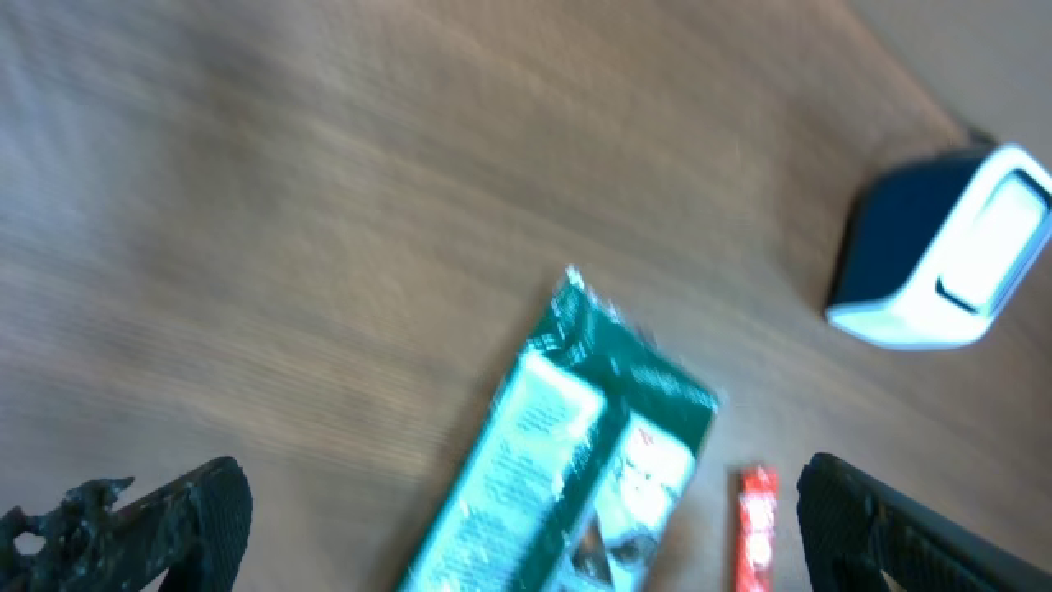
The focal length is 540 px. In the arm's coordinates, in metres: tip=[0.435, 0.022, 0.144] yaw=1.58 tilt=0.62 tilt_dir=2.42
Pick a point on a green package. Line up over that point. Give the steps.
Green package: at (579, 467)
Going straight down, the gripper lands at: (373, 369)
Gap right in the image ≈ 0.100 m
Gap up in the image ≈ -0.054 m
Image right, in the arm's axes = (cos(yaw), sin(yaw)) = (cos(1.58), sin(1.58)) = (-0.009, 1.000)
Image up, in the arm's axes = (-sin(yaw), cos(yaw)) = (-1.000, -0.009)
Move = gap right × image right + gap up × image up = 0.100 × (-0.009, 1.000) + (-0.054) × (-1.000, -0.009) = (0.053, 0.100) m
New position = tip + move = (0.435, 0.022) + (0.053, 0.100) = (0.488, 0.122) m
Length of the move = √(0.053² + 0.100²) = 0.113 m
Lined up before moving (within 0.02 m)? 0.113 ≥ 0.02, so no
